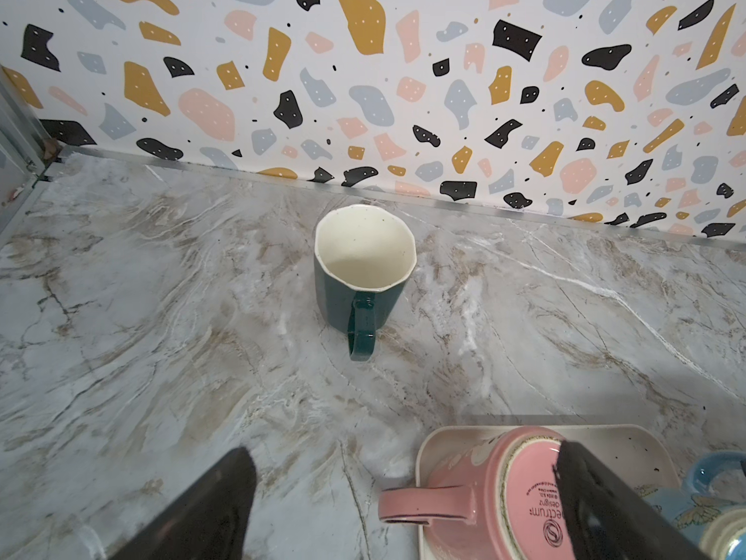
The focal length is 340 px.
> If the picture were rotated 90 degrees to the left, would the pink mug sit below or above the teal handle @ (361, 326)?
Above.
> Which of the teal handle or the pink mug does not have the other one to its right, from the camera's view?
The pink mug.
